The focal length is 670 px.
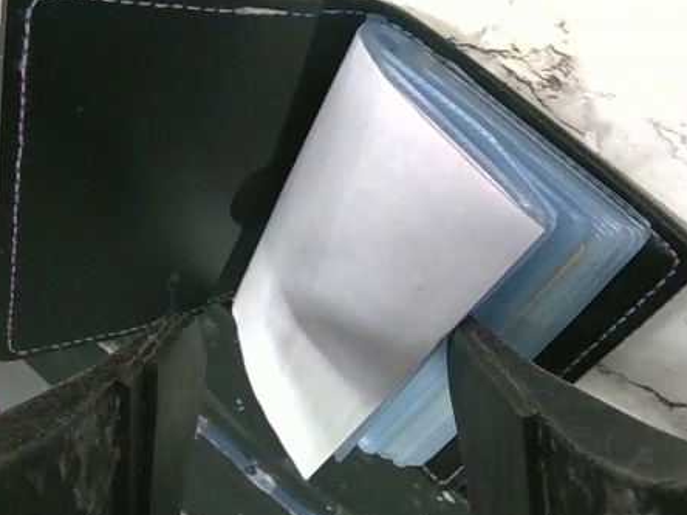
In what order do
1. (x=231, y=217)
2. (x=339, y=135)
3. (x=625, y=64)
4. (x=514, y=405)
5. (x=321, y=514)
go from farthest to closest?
(x=321, y=514) > (x=231, y=217) > (x=339, y=135) > (x=625, y=64) > (x=514, y=405)

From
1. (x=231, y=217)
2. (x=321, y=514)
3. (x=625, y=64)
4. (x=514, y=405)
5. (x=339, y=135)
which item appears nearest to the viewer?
(x=514, y=405)

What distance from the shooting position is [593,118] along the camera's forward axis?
5.11 inches

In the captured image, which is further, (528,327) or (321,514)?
(321,514)

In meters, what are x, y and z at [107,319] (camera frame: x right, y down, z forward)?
(-0.060, 0.016, 0.171)

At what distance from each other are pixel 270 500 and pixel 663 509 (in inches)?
8.79

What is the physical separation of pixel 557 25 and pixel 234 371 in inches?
6.37

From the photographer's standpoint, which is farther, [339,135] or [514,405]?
[339,135]

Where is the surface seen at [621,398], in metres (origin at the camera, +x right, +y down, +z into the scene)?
(0.063, 0.032, 0.151)

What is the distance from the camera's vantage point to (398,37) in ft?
0.464

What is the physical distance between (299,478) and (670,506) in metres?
0.208

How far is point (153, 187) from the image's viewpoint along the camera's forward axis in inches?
5.76

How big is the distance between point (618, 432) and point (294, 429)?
0.102 metres

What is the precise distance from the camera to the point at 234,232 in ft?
0.562

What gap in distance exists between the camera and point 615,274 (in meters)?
0.132

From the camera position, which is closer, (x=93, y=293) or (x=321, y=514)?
(x=93, y=293)

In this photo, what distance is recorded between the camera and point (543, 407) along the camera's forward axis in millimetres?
91

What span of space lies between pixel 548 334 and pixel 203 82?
0.291ft

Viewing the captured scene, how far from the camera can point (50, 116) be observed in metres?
0.121

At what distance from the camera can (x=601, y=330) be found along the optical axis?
140 mm

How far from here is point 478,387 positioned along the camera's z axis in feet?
0.376

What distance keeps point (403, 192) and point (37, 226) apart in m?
0.076

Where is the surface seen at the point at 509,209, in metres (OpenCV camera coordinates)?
(0.030, -0.009, 0.120)
